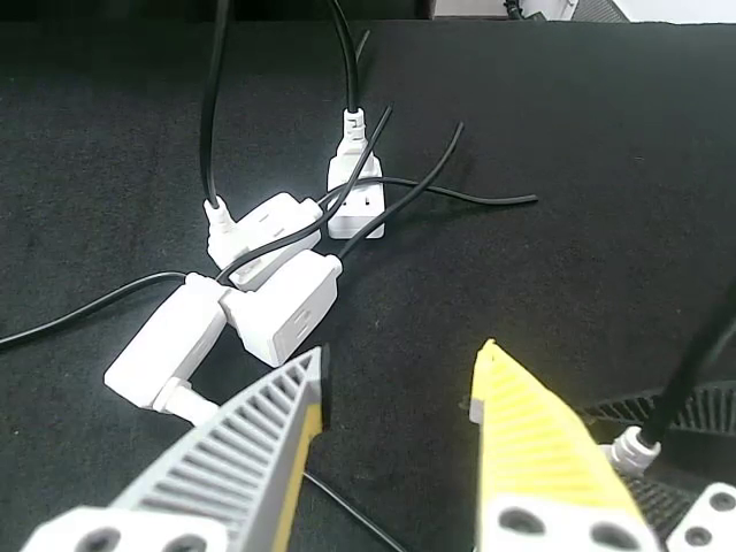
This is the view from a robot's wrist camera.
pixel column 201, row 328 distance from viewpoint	0.209 metres
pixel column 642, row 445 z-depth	0.145 metres
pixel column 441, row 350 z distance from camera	0.239 metres
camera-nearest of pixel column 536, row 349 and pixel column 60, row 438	pixel column 60, row 438
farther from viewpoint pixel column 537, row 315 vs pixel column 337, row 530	pixel column 537, row 315
